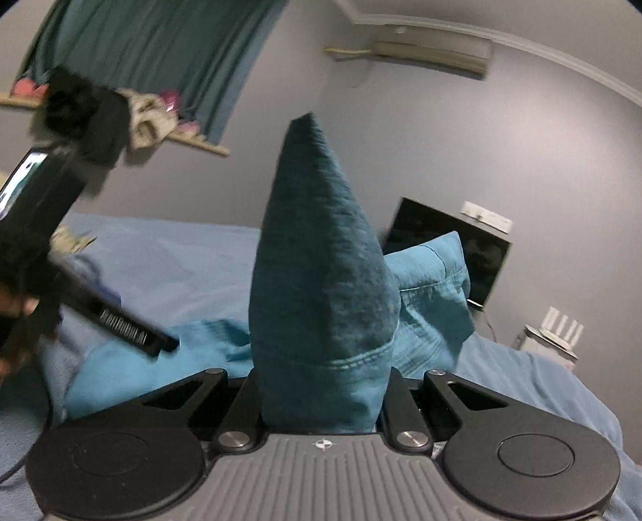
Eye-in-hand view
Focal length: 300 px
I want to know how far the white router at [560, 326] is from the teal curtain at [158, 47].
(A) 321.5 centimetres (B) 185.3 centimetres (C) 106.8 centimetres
A
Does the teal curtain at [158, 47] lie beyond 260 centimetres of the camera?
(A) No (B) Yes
A
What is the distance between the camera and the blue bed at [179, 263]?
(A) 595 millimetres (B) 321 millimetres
A
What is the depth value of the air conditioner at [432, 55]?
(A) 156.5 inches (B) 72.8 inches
B
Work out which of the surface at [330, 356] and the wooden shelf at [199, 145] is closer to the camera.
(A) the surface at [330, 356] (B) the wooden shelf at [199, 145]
A
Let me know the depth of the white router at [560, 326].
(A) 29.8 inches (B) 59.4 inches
B
